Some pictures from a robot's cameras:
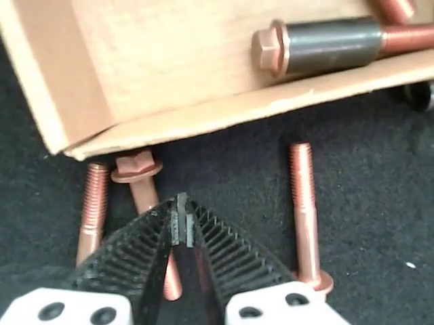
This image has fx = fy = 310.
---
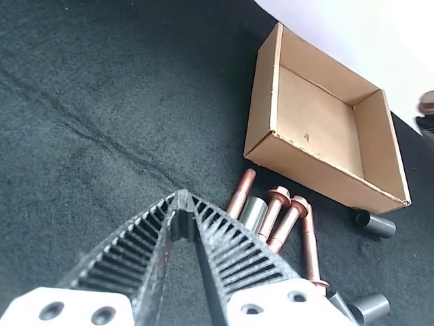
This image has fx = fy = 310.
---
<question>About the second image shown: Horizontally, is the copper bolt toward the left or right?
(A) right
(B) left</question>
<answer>(A) right</answer>
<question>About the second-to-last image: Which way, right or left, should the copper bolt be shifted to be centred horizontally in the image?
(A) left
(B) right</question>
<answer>(B) right</answer>
